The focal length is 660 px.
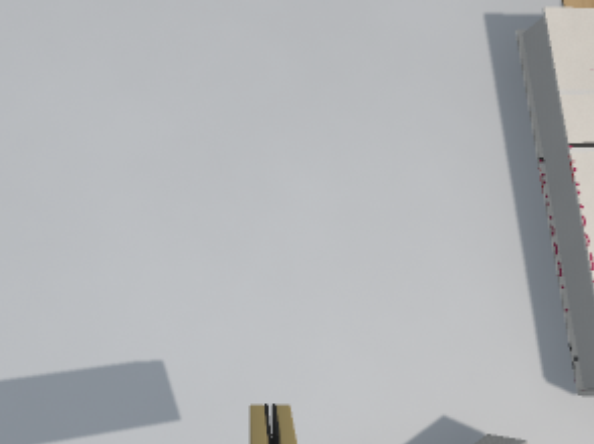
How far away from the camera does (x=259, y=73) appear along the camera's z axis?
226mm

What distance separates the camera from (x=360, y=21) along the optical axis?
241 millimetres

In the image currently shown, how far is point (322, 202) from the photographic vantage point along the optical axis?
0.222 meters

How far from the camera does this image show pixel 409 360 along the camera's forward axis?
0.716 feet

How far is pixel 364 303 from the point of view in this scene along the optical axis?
21.8 centimetres

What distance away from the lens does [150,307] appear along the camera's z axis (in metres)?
0.198

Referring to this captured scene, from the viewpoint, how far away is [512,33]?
0.258m

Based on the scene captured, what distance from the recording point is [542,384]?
23.0 cm

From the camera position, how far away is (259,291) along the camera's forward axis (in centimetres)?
20.9
